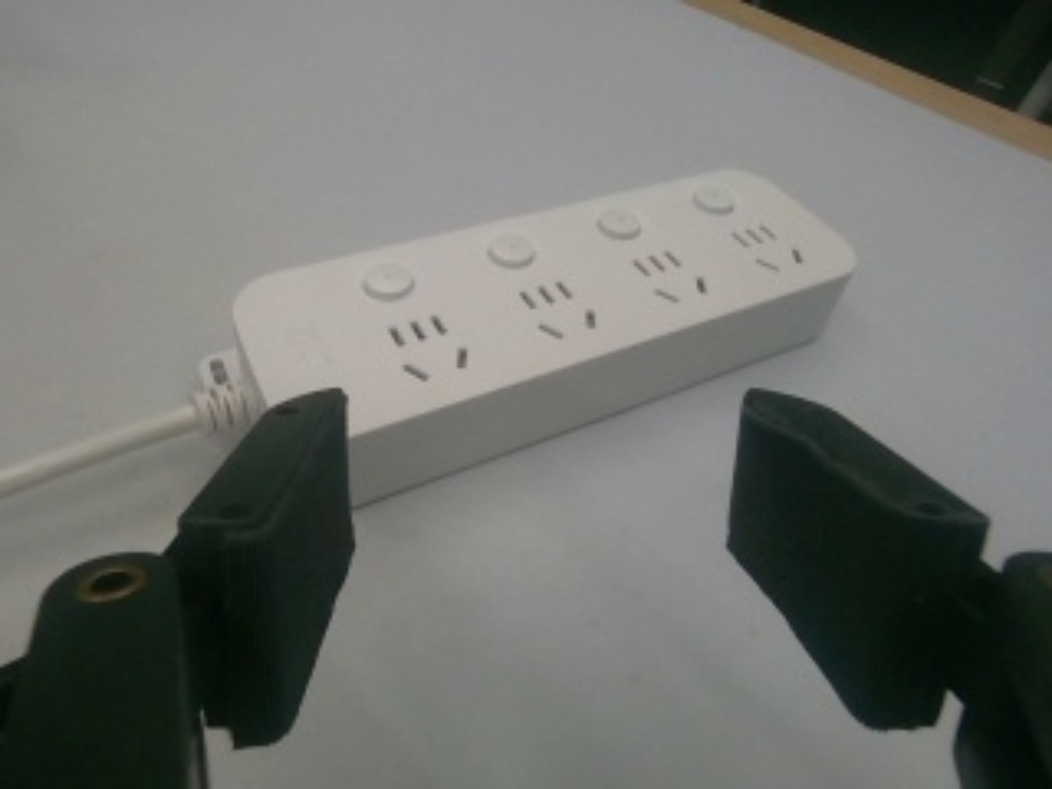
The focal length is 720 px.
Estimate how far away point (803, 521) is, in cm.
8.4
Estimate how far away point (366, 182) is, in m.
0.303
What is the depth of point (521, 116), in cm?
35.1
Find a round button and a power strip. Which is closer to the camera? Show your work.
Round button: at (619, 225), depth ≈ 23.9 cm
Power strip: at (501, 330), depth ≈ 20.2 cm
Compare the depths: 20.2 < 23.9
Answer: power strip
